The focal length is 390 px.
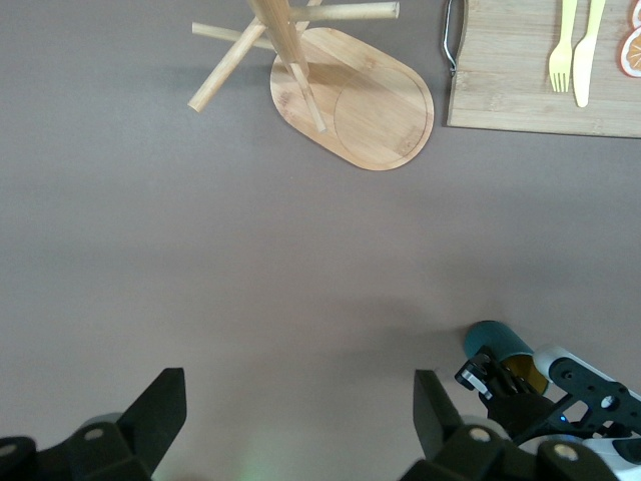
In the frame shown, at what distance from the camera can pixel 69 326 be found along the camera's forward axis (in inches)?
23.33

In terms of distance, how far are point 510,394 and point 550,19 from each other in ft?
1.425

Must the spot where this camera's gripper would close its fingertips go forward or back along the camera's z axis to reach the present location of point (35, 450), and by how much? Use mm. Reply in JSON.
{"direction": "back", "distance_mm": 60}

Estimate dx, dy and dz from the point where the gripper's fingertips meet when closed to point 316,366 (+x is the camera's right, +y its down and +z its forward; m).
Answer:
(0.000, 0.124, 0.431)

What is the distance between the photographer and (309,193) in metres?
0.533

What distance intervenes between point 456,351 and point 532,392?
177mm

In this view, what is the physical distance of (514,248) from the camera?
54.2cm

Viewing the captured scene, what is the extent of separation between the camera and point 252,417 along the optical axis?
0.621 meters

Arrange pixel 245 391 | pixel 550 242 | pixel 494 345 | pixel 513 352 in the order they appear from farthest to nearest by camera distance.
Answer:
pixel 245 391 → pixel 550 242 → pixel 494 345 → pixel 513 352

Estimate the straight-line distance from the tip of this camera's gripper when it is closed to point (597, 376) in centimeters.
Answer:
30.7

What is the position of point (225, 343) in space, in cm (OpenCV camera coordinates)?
(-14.9, 15.0, 59.1)

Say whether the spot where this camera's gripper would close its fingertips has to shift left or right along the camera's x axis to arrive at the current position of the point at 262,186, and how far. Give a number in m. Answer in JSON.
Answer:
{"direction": "left", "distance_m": 0.073}

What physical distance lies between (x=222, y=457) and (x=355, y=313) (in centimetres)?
34.0

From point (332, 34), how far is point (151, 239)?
1.209 feet

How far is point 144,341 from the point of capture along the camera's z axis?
59.5cm

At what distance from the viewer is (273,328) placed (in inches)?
22.92

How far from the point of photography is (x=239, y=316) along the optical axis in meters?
0.579

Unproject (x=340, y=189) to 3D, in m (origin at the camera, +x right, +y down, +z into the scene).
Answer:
(0.022, -0.075, 0.530)

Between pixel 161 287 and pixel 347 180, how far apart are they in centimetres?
31.3

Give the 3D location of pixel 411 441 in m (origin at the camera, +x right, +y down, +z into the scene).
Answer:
(0.141, 0.317, 0.623)

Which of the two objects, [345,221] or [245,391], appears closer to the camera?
[345,221]

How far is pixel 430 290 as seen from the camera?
560 millimetres

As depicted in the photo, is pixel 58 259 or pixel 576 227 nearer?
pixel 576 227

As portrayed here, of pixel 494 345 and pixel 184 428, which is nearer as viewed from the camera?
pixel 494 345

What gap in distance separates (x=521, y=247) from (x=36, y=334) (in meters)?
0.738

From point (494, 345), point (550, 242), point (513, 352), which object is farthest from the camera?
point (550, 242)

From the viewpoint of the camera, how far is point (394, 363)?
0.590m
